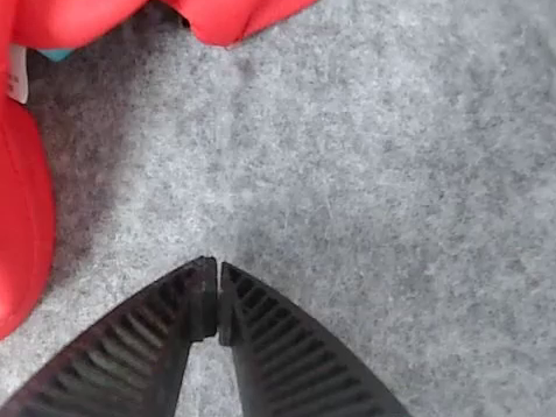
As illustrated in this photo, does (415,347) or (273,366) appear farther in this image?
(415,347)

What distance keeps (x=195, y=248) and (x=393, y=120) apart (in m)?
0.063

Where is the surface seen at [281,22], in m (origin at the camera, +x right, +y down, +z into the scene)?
(0.001, -0.051, 0.143)

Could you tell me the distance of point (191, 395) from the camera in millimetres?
137

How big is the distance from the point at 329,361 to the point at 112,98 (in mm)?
93

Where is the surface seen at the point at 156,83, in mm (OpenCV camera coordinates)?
(-34, -35, 143)

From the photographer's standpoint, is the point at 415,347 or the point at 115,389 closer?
the point at 115,389

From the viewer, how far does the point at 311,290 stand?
0.138 metres

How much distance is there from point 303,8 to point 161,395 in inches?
4.13

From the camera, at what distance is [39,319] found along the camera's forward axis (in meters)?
0.140

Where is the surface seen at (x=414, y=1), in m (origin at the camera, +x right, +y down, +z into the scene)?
(0.037, -0.056, 0.142)

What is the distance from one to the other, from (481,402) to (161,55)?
12.3cm

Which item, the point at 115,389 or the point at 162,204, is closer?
the point at 115,389

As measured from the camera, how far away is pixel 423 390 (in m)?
0.135

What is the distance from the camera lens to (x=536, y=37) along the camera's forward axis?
14.0cm

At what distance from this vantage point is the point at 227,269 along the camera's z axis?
0.423 feet

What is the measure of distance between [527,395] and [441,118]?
0.236 ft

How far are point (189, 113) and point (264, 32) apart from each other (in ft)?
0.100

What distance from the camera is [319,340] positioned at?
0.330 feet

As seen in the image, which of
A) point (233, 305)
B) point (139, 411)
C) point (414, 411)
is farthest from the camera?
point (414, 411)

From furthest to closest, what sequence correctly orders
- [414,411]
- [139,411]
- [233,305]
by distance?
[414,411] → [233,305] → [139,411]

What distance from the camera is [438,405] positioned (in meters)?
0.135

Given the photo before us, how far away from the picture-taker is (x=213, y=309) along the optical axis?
0.396ft
